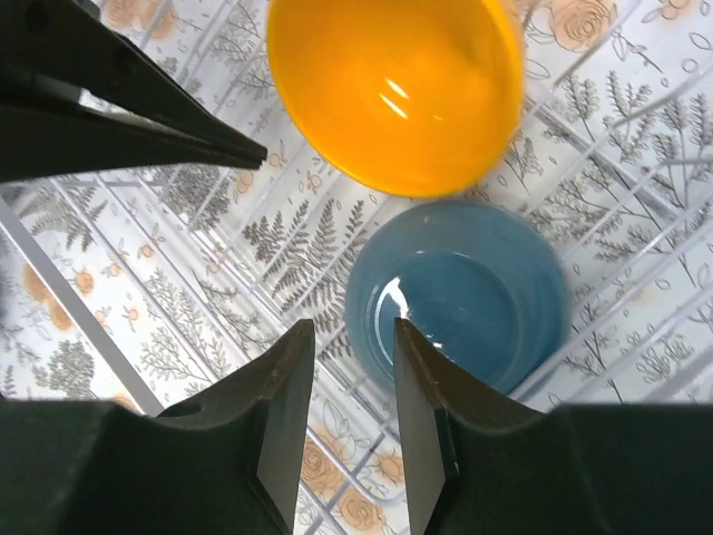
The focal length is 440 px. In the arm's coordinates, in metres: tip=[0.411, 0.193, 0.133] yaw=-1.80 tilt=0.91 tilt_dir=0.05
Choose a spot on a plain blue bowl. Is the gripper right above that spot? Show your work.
Plain blue bowl: pixel (459, 268)
Going straight down, the gripper lands at: (397, 311)
Gap right in the image ≈ 0.029 m
Gap up in the image ≈ 0.021 m
Image right, in the arm's axes = (cos(yaw), sin(yaw)) = (cos(-1.80), sin(-1.80)) = (-0.227, -0.974)
Image up, in the arm's axes = (-sin(yaw), cos(yaw)) = (0.974, -0.227)
Move = gap right × image right + gap up × image up = 0.029 × (-0.227, -0.974) + 0.021 × (0.974, -0.227) = (0.014, -0.033) m
Goal = tip + move = (0.411, 0.193) + (0.014, -0.033) = (0.425, 0.160) m
Distance to move = √(0.014² + (-0.033)²) = 0.036 m
Lined up (within 0.02 m)? 0.036 ≥ 0.02, so no
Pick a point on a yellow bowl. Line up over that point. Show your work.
Yellow bowl: pixel (402, 89)
Going straight down, the gripper lands at: (397, 311)
Gap right in the image ≈ 0.001 m
Gap up in the image ≈ 0.106 m
Image right, in the arm's axes = (cos(yaw), sin(yaw)) = (cos(-1.80), sin(-1.80)) = (-0.227, -0.974)
Image up, in the arm's axes = (-sin(yaw), cos(yaw)) = (0.974, -0.227)
Move = gap right × image right + gap up × image up = 0.001 × (-0.227, -0.974) + 0.106 × (0.974, -0.227) = (0.103, -0.025) m
Goal = tip + move = (0.411, 0.193) + (0.103, -0.025) = (0.514, 0.168) m
Distance to move = √(0.103² + (-0.025)²) = 0.106 m
Lined up before the move (within 0.02 m)? 0.106 ≥ 0.02, so no
